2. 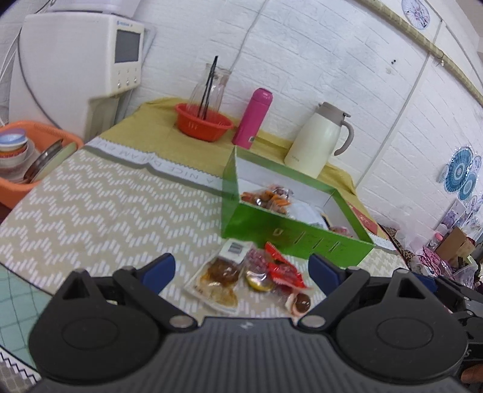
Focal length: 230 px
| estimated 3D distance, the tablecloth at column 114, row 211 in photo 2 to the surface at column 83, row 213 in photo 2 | 5cm |
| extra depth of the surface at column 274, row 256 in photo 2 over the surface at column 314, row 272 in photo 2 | 17cm |
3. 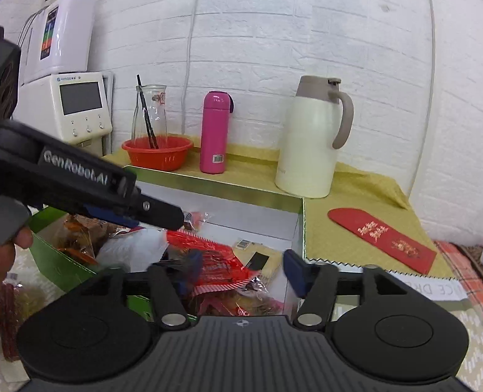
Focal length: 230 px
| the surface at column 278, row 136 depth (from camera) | 58cm |
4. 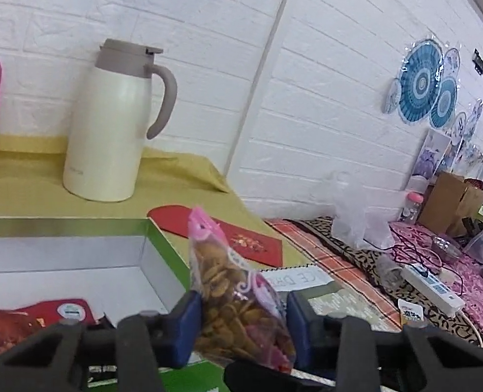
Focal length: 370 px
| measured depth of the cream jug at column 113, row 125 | 54cm |
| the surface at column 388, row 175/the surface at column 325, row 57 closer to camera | the surface at column 325, row 57 |
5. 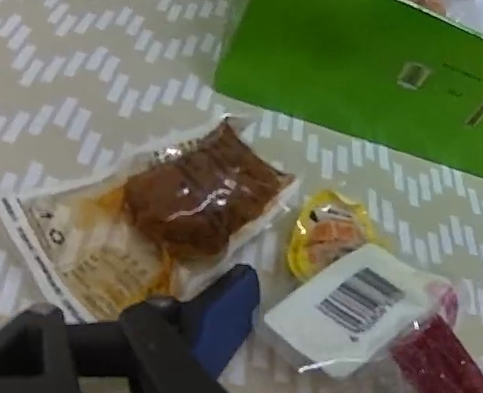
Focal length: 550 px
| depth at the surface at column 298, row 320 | 14cm |
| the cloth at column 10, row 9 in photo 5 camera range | 21cm |
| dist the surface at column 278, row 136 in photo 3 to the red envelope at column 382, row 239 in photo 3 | 36cm |
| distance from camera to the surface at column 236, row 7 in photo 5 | 23cm |
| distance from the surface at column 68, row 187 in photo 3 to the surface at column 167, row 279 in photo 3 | 6cm |
